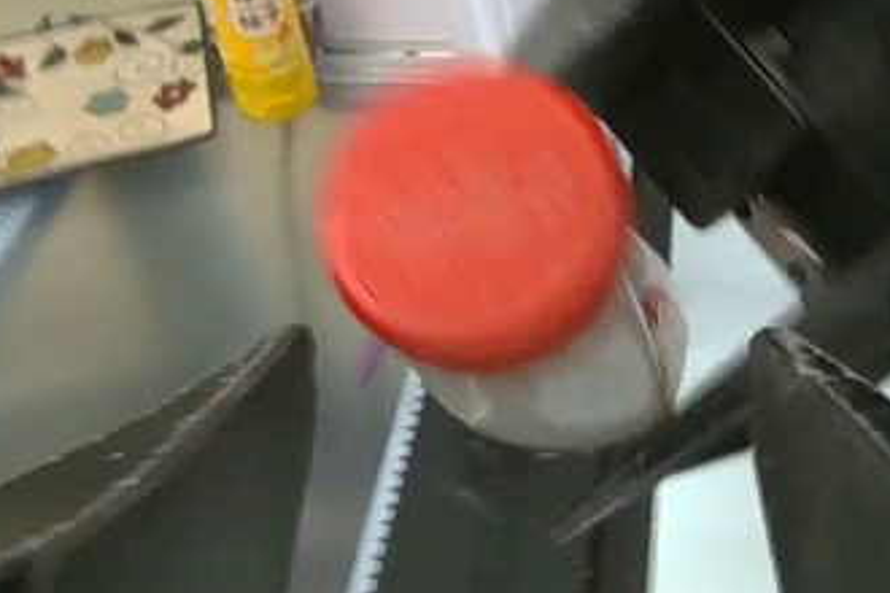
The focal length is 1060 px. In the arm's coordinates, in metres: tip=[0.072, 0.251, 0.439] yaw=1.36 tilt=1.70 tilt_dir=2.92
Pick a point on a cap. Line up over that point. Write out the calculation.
Cap: pixel (476, 216)
Going straight down, the gripper lands at: (532, 341)
Gap right in the picture: about -0.006 m
Gap up in the picture: about -0.001 m
Picture right, in the arm's axes = (cos(yaw), sin(yaw)) = (cos(1.36), sin(1.36)) = (0.209, 0.978)
Picture up, in the arm's axes = (-sin(yaw), cos(yaw)) = (-0.978, 0.209)
Move = gap right * picture right + gap up * picture up = -0.006 * (0.209, 0.978) + (-0.001) * (-0.978, 0.209) = (0.000, -0.006) m
Goal = tip + move = (0.072, 0.251) + (0.000, -0.006) = (0.072, 0.245) m
Distance to move = sqrt(0.000^2 + (-0.006)^2) = 0.006 m
Already lined up (within 0.02 m)? 0.006 < 0.02, so yes
